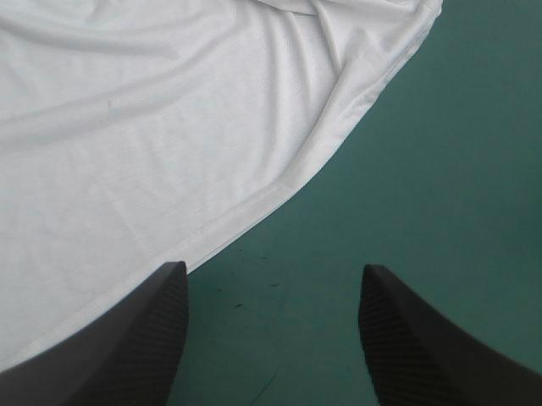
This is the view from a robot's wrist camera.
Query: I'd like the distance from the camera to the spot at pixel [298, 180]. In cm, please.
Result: approx. 35 cm
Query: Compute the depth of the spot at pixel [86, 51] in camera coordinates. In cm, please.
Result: approx. 33 cm
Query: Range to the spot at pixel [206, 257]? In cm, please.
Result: approx. 33 cm
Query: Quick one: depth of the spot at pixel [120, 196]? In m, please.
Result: approx. 0.32 m
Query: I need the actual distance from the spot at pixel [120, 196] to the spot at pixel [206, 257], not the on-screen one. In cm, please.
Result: approx. 8 cm
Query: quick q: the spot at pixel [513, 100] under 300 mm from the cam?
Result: no
